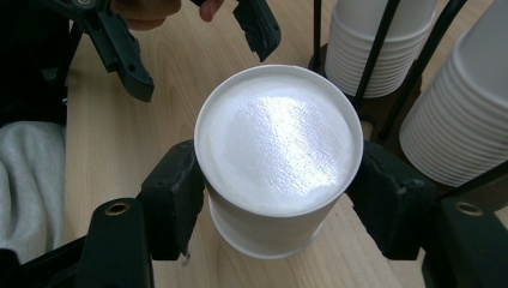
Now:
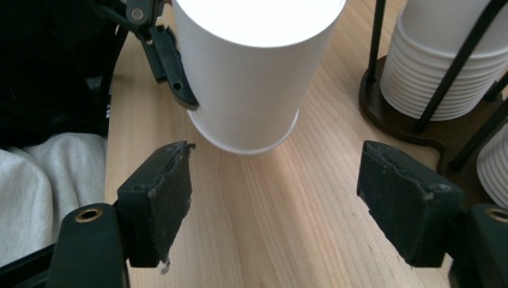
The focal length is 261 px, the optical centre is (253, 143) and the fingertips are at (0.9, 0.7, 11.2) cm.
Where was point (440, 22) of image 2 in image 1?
[363, 10]
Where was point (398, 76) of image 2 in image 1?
[337, 59]
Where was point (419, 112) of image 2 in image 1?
[355, 90]
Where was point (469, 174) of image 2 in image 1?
[393, 141]
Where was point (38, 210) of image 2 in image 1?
out of view
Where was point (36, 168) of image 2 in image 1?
out of view
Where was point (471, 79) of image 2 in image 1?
[392, 60]
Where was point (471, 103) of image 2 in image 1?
[396, 81]
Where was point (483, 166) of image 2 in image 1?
[403, 134]
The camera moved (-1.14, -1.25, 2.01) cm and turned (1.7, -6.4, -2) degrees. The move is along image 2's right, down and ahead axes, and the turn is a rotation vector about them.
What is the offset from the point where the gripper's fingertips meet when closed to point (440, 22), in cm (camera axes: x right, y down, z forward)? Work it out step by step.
Same point in image 1: (363, 10)
Lens distortion: small
Without the rotation = (363, 10) rotated by (-1.7, 6.4, 2) degrees = (402, 17)
Parallax in x = 402 − 440 = -38 px
Pixels from centre = 402 − 253 = 149 px
Depth = (focal length × move right − pixels from centre × move ahead) ÷ parallax = (261 × (-1.14) − 149 × 2.01) ÷ (-38) = (-297.54 − 299.49) ÷ (-38) = -597.03 ÷ (-38) = 15.7 cm
Right of the camera ≈ 11.4 cm
Down from the camera ≈ -7.4 cm
Offset = (right, down, depth) − fingertips = (11.4, -7.4, 15.7) − (0.9, 0.7, 11.2) = (10.5, -8.1, 4.5) cm
Would the fingertips close on that exact spot? no
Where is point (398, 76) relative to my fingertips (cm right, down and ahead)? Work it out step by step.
Same point in image 1: (337, 59)
Lens distortion: small
Without the rotation = (337, 59) rotated by (-1.7, 6.4, 2) degrees = (372, 68)
Parallax in x = 372 − 398 = -26 px
Pixels from centre = 372 − 253 = 119 px
Depth = (focal length × move right − pixels from centre × move ahead) ÷ parallax = (261 × (-1.14) − 119 × 2.01) ÷ (-26) = (-297.54 − 239.19) ÷ (-26) = -536.73 ÷ (-26) = 20.6 cm
Right of the camera = (x − centre x) × depth ÷ focal length = (398 − 253) × 20.6 ÷ 261 = 11.4 cm
Down from the camera = (y − centre y) × depth ÷ focal length = (76 − 143) × 20.6 ÷ 261 = -5.3 cm
Offset = (right, down, depth) − fingertips = (11.4, -5.3, 20.6) − (0.9, 0.7, 11.2) = (10.5, -6.0, 9.4) cm
Would the fingertips close on that exact spot? no
